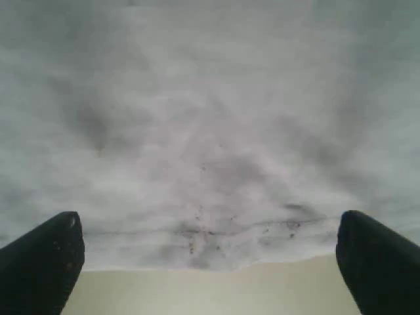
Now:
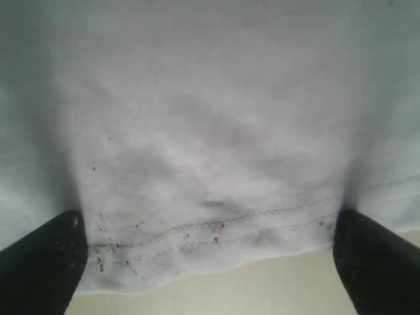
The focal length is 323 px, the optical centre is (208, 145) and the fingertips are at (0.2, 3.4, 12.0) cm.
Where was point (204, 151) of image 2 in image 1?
[293, 162]
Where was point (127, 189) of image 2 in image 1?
[227, 188]
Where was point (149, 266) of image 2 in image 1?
[234, 252]
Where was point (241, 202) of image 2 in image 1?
[316, 207]
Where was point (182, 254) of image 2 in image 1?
[260, 245]
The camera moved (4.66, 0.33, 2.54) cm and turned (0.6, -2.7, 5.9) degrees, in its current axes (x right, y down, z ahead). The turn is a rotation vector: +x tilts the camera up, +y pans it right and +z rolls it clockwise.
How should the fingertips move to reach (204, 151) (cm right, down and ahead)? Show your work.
In image 1: (293, 162)
Lens distortion: small
Corrected for the turn = (293, 162) rotated by (-0.6, 2.7, -5.9) degrees = (311, 156)
Parallax in x = 311 − 204 = 107 px
Pixels from centre = 311 − 208 = 103 px
Depth = (focal length × move right − pixels from centre × move ahead) ÷ parallax = (323 × 4.66 − 103 × 2.54) ÷ 107 = (1505.18 − 261.62) ÷ 107 = 1243.56 ÷ 107 = 11.6 cm
Right of the camera = (x − centre x) × depth ÷ focal length = (204 − 208) × 11.6 ÷ 323 = -0.1 cm
Down from the camera = (y − centre y) × depth ÷ focal length = (151 − 145) × 11.6 ÷ 323 = 0.2 cm
Offset = (right, down, depth) − fingertips = (-0.1, 0.2, 11.6) − (0.2, 3.4, 12.0) = (-0.3, -3.2, -0.4) cm
Between the fingers? no
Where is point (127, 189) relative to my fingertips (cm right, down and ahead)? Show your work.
In image 1: (227, 188)
Lens distortion: small
Corrected for the turn = (227, 188) rotated by (-0.6, 2.7, -5.9) degrees = (247, 189)
Parallax in x = 247 − 127 = 120 px
Pixels from centre = 247 − 208 = 39 px
Depth = (focal length × move right − pixels from centre × move ahead) ÷ parallax = (323 × 4.66 − 39 × 2.54) ÷ 120 = (1505.18 − 99.06) ÷ 120 = 1406.12 ÷ 120 = 11.7 cm
Right of the camera = (x − centre x) × depth ÷ focal length = (127 − 208) × 11.7 ÷ 323 = -2.9 cm
Down from the camera = (y − centre y) × depth ÷ focal length = (189 − 145) × 11.7 ÷ 323 = 1.6 cm
Offset = (right, down, depth) − fingertips = (-2.9, 1.6, 11.7) − (0.2, 3.4, 12.0) = (-3.1, -1.8, -0.3) cm
Between the fingers? maybe
